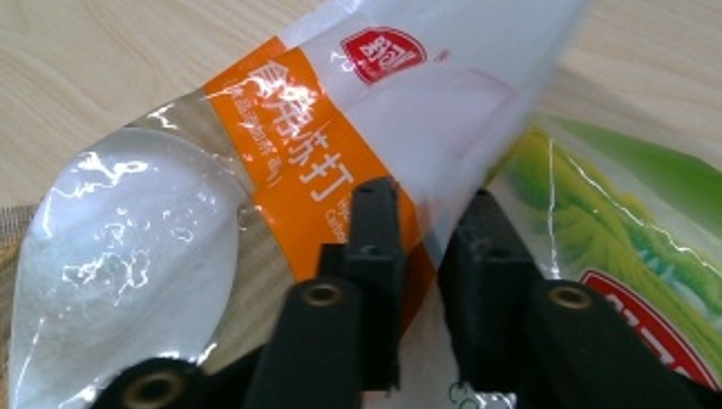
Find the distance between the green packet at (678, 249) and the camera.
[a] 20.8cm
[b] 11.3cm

[b]

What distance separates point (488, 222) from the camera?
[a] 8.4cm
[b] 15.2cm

[a]

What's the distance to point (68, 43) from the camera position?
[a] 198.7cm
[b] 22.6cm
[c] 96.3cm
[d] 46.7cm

[b]

